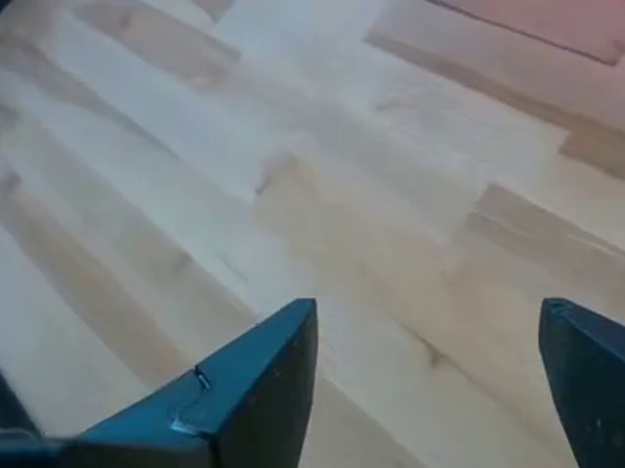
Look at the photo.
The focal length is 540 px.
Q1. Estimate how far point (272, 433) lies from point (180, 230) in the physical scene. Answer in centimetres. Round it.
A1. 30

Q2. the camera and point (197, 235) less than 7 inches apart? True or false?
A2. False.

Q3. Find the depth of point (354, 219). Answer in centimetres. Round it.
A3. 31

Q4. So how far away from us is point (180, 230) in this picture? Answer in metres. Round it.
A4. 0.37

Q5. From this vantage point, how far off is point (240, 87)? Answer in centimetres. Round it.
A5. 39

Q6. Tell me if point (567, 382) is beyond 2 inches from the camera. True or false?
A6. True.

